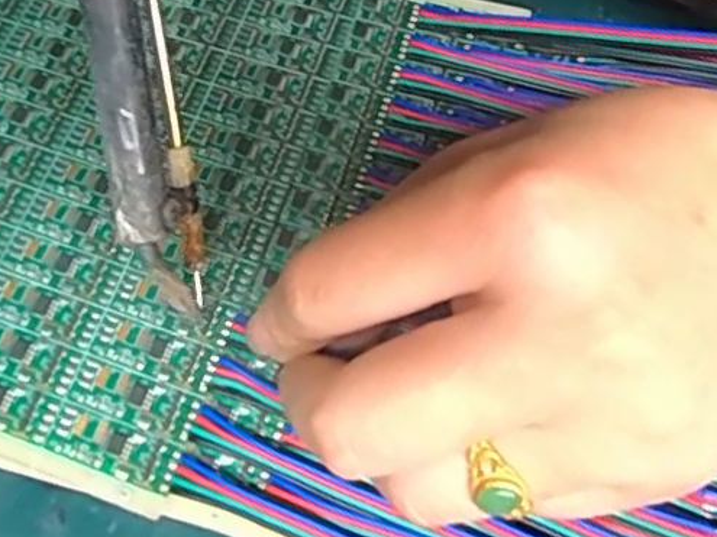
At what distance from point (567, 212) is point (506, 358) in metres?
0.026

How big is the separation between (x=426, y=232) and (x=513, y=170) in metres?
0.018

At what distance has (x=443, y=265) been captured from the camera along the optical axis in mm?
147

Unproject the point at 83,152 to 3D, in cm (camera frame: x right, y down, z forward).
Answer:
(-7.8, -3.3, 22.7)

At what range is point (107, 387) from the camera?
8.19 inches

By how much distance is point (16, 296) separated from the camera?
0.213 metres

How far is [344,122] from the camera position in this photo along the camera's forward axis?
23.9cm

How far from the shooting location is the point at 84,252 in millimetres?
218

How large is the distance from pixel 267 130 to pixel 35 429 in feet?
0.324

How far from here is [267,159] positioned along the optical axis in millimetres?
231

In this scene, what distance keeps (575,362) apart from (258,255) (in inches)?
4.06

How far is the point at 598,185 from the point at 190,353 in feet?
0.369

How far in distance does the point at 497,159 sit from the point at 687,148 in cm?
4.1

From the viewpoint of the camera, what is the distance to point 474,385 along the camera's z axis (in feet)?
0.480

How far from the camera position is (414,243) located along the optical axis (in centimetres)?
14.9

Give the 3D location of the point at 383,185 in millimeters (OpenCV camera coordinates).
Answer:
(7, -24, 234)

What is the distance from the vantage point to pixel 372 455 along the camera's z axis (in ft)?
0.506

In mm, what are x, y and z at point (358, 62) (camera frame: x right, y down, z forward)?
(0, -63, 246)
